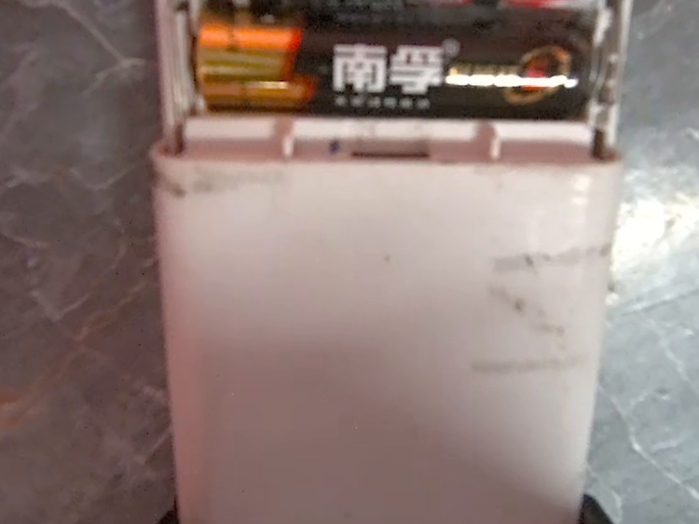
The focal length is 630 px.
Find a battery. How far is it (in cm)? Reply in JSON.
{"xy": [516, 68], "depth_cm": 7.0}
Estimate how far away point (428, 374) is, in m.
0.074
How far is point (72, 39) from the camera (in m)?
0.080
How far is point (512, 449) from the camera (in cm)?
7.7
